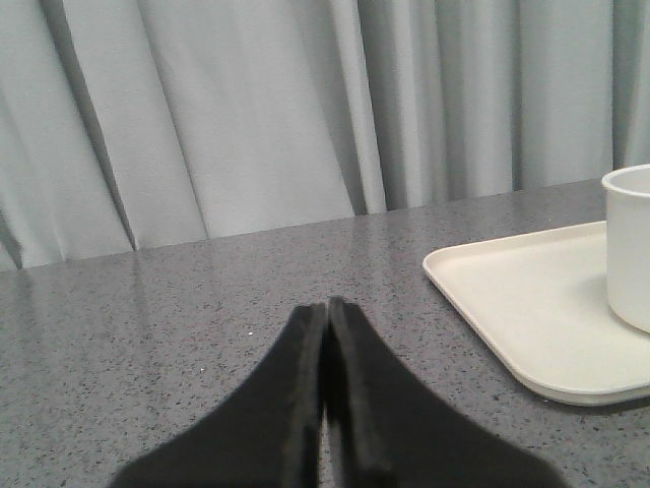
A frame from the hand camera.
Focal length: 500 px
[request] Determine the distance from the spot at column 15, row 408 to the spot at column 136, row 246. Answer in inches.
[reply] 12.6 inches.
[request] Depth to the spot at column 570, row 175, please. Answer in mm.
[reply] 674 millimeters.
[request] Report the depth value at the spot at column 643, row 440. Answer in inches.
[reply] 8.8 inches.
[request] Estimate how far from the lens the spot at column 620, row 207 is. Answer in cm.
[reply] 28.5 centimeters.
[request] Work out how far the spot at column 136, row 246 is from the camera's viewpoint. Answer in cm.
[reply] 62.5 centimeters.
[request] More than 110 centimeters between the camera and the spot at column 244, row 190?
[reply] No.
